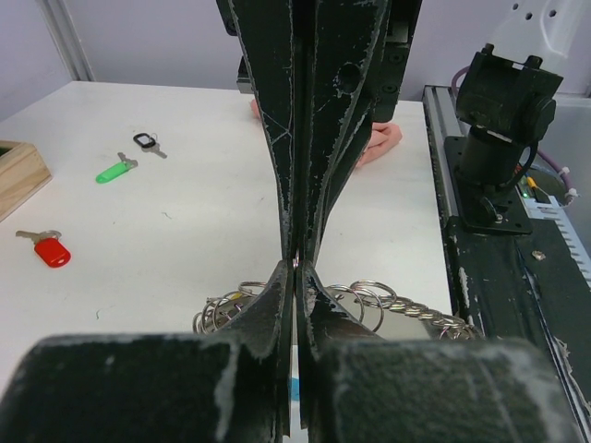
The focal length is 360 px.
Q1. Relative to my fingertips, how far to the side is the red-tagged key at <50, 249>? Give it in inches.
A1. Left by 10.0 in

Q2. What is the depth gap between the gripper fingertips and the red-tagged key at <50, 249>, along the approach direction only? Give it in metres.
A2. 0.133 m

